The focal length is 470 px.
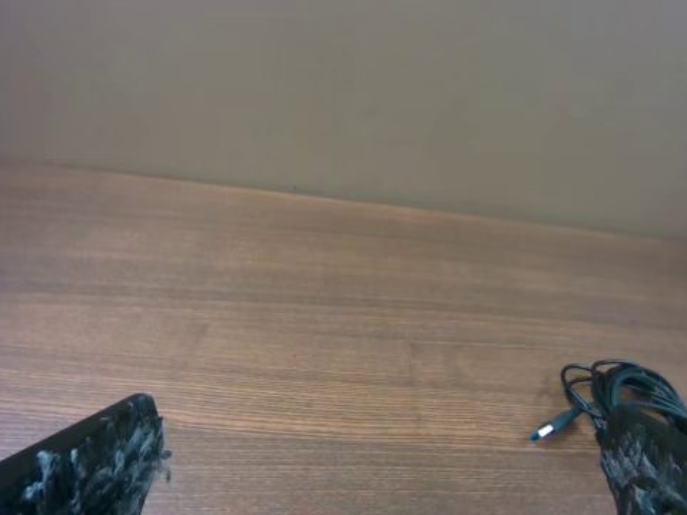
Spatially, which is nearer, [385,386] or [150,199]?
[385,386]

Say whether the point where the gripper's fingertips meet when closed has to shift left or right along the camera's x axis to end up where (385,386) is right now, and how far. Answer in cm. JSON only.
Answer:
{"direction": "right", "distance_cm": 2.3}

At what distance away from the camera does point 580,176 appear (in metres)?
0.617

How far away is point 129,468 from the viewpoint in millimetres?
89

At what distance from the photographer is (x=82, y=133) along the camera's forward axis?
23.68 inches

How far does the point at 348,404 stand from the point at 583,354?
221 mm

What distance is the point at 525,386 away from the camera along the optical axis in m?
0.350

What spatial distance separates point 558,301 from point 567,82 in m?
0.285

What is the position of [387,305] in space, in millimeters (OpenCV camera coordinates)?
(41, 44, 427)

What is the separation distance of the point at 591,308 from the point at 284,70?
43.9 centimetres

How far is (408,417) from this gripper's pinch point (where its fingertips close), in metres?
0.236

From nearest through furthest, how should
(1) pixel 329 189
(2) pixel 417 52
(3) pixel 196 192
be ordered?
(2) pixel 417 52 → (3) pixel 196 192 → (1) pixel 329 189

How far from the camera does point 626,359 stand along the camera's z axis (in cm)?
38.9

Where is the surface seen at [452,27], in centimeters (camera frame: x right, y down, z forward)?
(12.8, -26.7, 52.7)

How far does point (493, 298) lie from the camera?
0.455 m

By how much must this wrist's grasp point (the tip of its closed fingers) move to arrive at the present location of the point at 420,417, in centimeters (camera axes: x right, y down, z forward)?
(4.5, 7.6, 22.1)

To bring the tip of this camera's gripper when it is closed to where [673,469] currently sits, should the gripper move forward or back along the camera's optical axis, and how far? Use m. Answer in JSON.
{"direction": "back", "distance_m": 0.026}

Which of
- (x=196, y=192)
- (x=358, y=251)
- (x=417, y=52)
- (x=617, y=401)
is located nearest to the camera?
(x=617, y=401)

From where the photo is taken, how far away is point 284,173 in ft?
2.053

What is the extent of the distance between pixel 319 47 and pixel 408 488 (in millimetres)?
474

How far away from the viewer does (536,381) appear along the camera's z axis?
1.174 feet

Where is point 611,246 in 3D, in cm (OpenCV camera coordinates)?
(36.4, -1.4, 59.5)

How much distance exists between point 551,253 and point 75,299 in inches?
19.79

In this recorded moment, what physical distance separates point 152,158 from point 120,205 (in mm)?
104

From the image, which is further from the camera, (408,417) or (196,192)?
(196,192)

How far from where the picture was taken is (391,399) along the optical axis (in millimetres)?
327

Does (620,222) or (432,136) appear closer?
(432,136)
